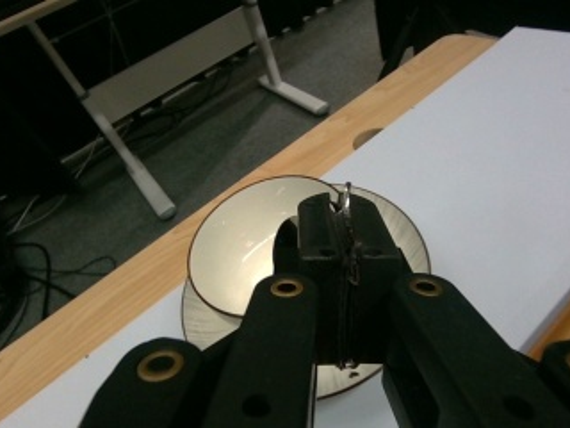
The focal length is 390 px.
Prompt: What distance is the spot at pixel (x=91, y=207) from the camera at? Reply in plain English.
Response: From the viewpoint of this photo, the spot at pixel (x=91, y=207) is 1.64 m away.

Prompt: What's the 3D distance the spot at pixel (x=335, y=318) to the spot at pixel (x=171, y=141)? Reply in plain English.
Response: A straight line from the spot at pixel (x=335, y=318) to the spot at pixel (x=171, y=141) would be 1.87 m long.

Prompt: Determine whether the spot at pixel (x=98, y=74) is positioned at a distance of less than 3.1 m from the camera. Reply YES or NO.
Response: YES

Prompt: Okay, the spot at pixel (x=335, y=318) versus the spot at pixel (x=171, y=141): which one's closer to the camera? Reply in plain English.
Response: The nearer to the camera, of the spot at pixel (x=335, y=318) and the spot at pixel (x=171, y=141), is the spot at pixel (x=335, y=318).

